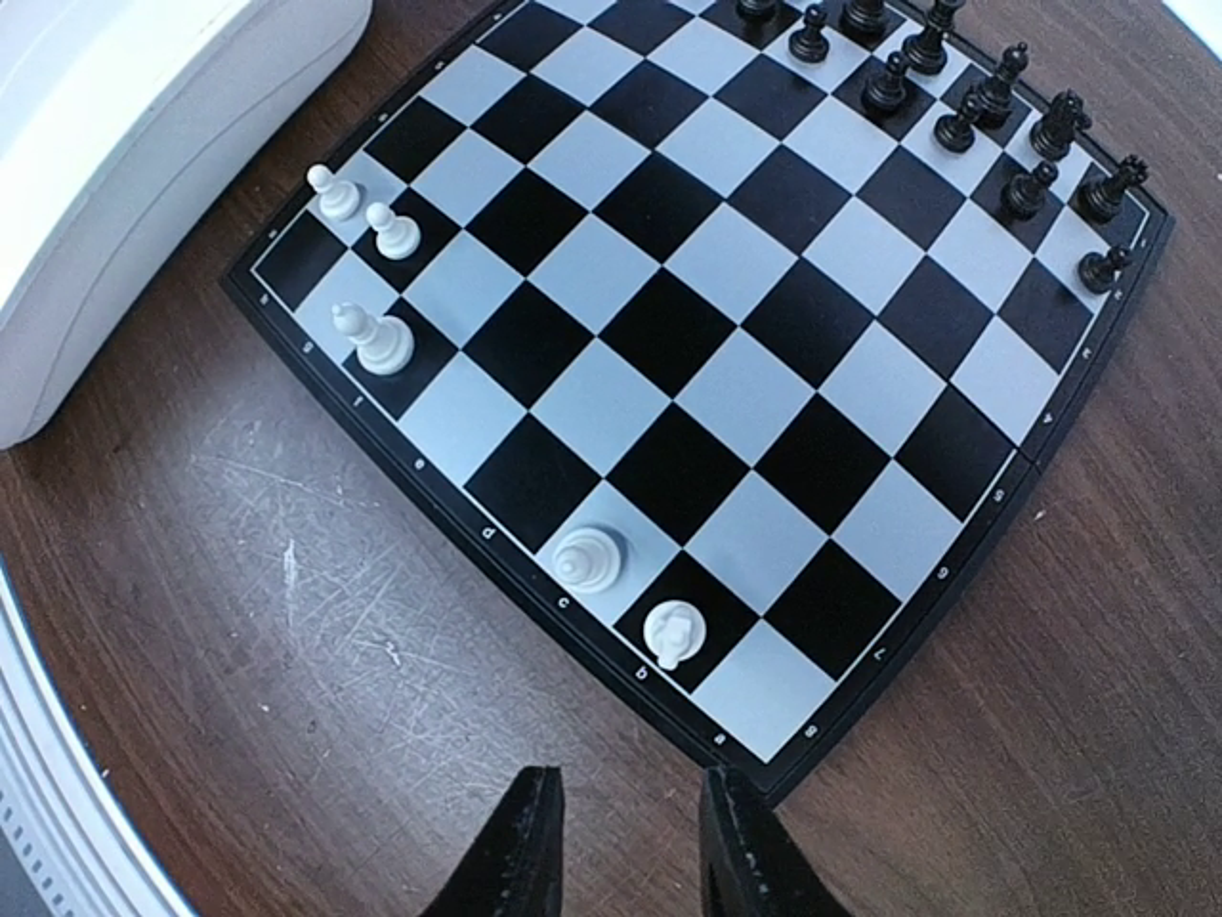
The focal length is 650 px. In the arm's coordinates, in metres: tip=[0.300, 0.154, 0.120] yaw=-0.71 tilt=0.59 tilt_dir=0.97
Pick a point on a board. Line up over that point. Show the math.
Board: pixel (745, 329)
Spot straight below the gripper: (654, 691)
Offset right in the picture: about 0.030 m
Offset up in the picture: about 0.109 m
Picture right, in the arm's axes = (cos(yaw), sin(yaw)) = (cos(-0.71), sin(-0.71)) = (0.758, -0.652)
Picture up, in the arm's axes = (-sin(yaw), cos(yaw)) = (0.652, 0.758)
Move = offset right * picture right + offset up * picture up = 0.030 * (0.758, -0.652) + 0.109 * (0.652, 0.758) = (0.094, 0.063) m
Goal = tip + move = (0.300, 0.154) + (0.094, 0.063) = (0.394, 0.217) m
Distance to move = sqrt(0.094^2 + 0.063^2) = 0.113 m
Lined up to begin with (within 0.02 m)? 0.113 >= 0.02, so no
